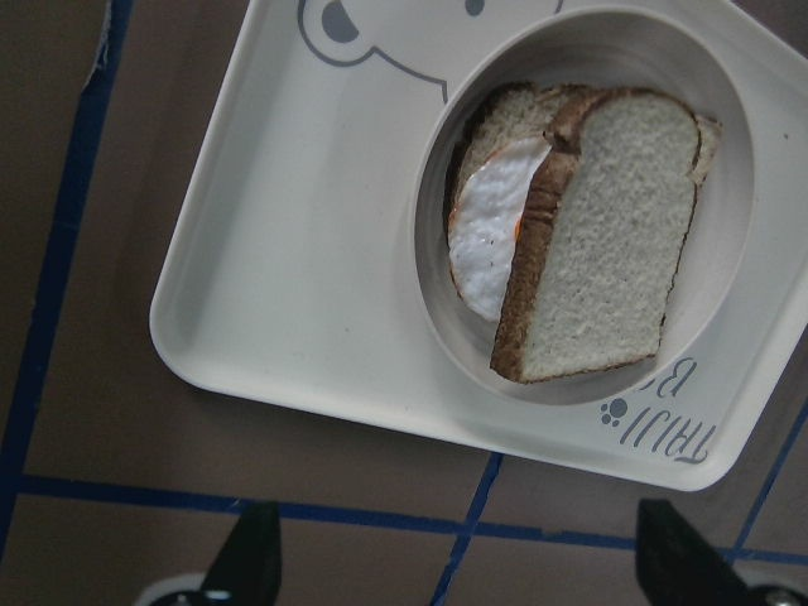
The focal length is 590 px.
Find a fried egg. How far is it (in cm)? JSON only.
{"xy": [486, 213], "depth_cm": 25.9}
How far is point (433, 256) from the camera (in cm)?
27.8
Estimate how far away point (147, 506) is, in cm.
29.0
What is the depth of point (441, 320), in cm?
28.3
